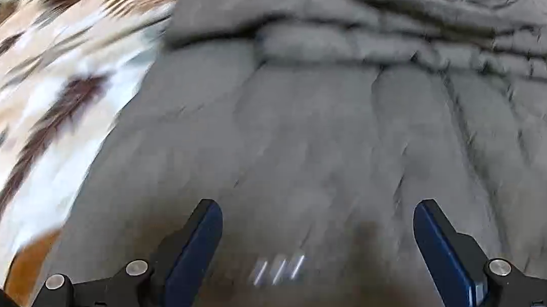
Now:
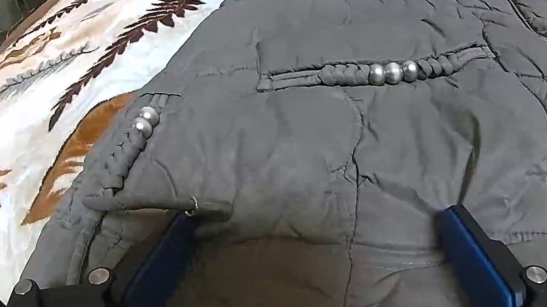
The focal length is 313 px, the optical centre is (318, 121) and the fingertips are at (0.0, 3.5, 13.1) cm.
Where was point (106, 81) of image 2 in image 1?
[20, 217]
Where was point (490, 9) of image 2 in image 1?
[419, 134]
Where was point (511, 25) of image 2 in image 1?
[439, 168]
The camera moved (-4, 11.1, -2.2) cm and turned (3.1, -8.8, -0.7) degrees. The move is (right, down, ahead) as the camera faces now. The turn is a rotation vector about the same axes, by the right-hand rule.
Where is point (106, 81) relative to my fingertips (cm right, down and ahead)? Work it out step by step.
Match in image 1: (20, 217)
Lens distortion: too large to triangulate
Estimated depth ≈ 21.2 cm
Right of the camera ≈ -17.3 cm
Down from the camera ≈ -3.3 cm
Offset = (right, down, depth) - fingertips = (-17.3, -3.3, 21.2) - (0.0, 3.5, 13.1) = (-17.3, -6.8, 8.1) cm
Between the fingers? no
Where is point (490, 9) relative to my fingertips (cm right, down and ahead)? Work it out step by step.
Match in image 1: (419, 134)
Lens distortion: too large to triangulate
Estimated depth ≈ 21.2 cm
Right of the camera ≈ 13.8 cm
Down from the camera ≈ -8.9 cm
Offset = (right, down, depth) - fingertips = (13.8, -8.9, 21.2) - (0.0, 3.5, 13.1) = (13.8, -12.4, 8.1) cm
Between the fingers? no
